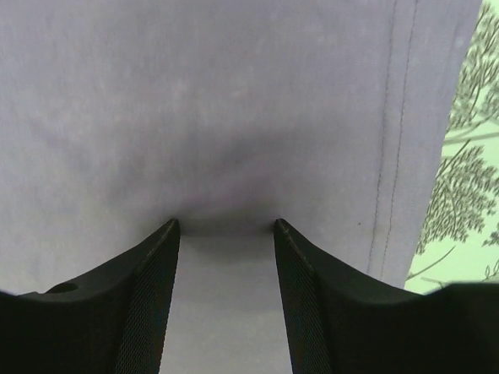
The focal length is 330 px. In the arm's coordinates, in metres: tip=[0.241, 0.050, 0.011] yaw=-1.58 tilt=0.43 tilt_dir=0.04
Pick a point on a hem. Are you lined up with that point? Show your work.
Hem: at (398, 147)
Spot straight below the gripper: (226, 224)
Error right in the picture ≈ 0.070 m
Error up in the picture ≈ 0.038 m
Picture right, in the arm's axes = (cos(yaw), sin(yaw)) = (cos(-1.58), sin(-1.58)) = (-0.009, -1.000)
Picture up, in the arm's axes = (-sin(yaw), cos(yaw)) = (1.000, -0.009)
Move = error right × picture right + error up × picture up = 0.070 × (-0.009, -1.000) + 0.038 × (1.000, -0.009) = (0.037, -0.070) m
New position = tip + move = (0.241, 0.050) + (0.037, -0.070) = (0.278, -0.020) m
Distance to move = √(0.037² + (-0.070)²) = 0.079 m
Lined up (within 0.02 m)? 0.079 ≥ 0.02, so no
